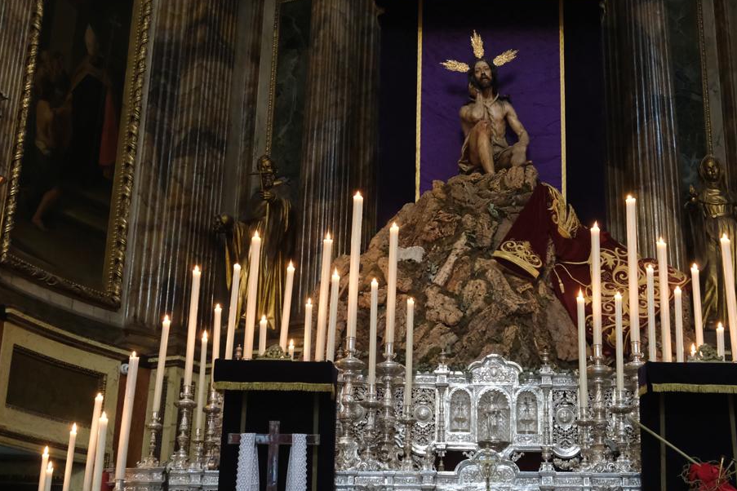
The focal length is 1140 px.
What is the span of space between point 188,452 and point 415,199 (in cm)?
602

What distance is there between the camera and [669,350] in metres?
6.13

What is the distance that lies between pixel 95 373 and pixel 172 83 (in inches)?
139

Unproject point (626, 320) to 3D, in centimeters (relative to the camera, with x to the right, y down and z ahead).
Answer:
(185, 54, 811)

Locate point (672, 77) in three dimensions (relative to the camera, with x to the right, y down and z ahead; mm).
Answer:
(3486, -1926, 12917)

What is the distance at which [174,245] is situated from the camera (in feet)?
40.5

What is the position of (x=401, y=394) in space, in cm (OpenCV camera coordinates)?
(20, 90, 691)

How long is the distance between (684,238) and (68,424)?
6.53 meters

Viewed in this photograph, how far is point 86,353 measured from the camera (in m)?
11.2

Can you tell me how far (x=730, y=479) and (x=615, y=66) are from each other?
27.8 feet

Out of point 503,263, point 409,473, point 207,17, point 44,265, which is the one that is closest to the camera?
point 409,473

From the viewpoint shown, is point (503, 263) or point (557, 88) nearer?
point (503, 263)

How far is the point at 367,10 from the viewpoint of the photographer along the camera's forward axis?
13.8 m

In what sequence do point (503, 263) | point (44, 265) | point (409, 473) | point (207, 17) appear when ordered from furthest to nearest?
1. point (207, 17)
2. point (44, 265)
3. point (503, 263)
4. point (409, 473)

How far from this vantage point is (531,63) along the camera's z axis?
12.4 metres

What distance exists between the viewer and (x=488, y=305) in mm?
8236

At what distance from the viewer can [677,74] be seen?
44.1ft

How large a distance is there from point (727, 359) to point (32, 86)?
7.10m

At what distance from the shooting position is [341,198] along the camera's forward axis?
1235cm

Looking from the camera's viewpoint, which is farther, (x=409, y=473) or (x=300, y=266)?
(x=300, y=266)

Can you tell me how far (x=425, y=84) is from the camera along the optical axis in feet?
40.9

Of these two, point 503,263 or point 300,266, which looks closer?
point 503,263

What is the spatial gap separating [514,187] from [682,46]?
16.9ft
